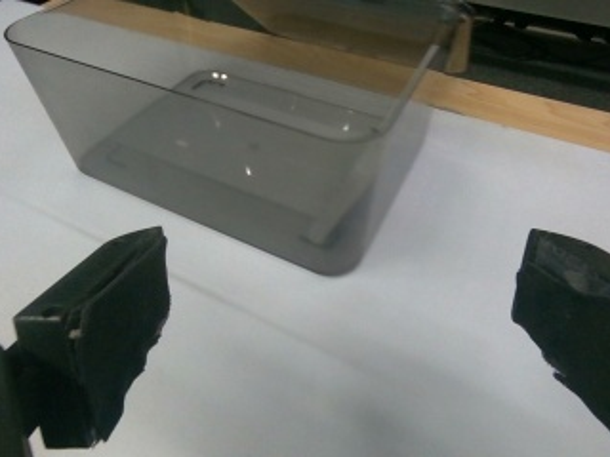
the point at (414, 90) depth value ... 7.8 in
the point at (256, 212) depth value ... 9.0 in
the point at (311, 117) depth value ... 13.7 in
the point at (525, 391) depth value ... 7.9 in
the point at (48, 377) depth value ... 2.4 in
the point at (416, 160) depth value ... 12.2 in
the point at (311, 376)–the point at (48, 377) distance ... 6.2 in
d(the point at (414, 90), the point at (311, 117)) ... 6.3 in
